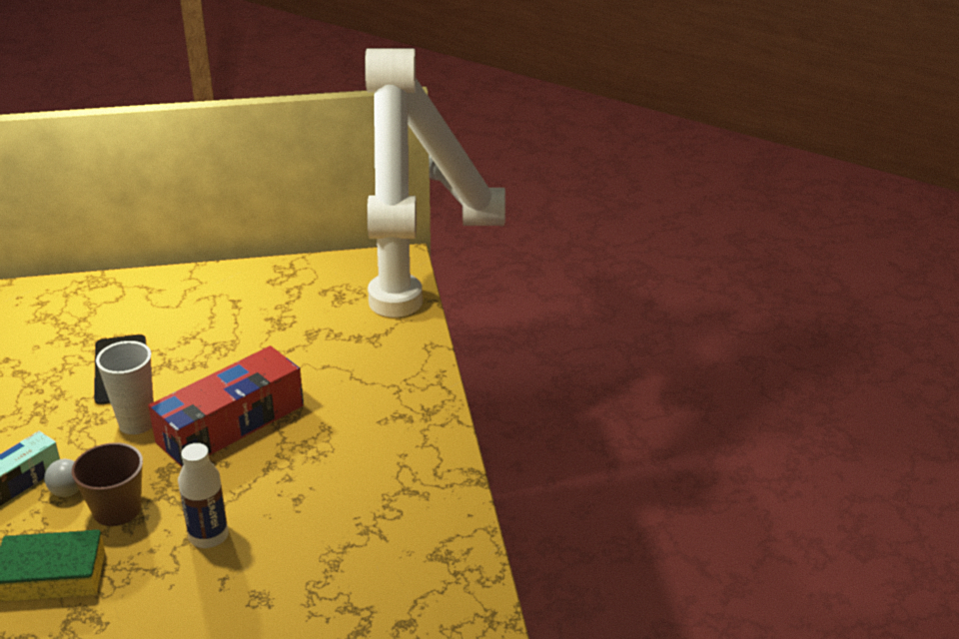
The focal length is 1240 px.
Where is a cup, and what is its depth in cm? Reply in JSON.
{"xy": [128, 384], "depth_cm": 163.4}
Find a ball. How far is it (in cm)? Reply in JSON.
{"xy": [61, 478], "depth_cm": 156.3}
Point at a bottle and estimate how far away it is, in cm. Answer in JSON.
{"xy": [202, 498], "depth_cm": 147.4}
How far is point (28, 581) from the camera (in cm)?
143.2
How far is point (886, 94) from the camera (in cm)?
353.1
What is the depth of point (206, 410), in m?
1.628
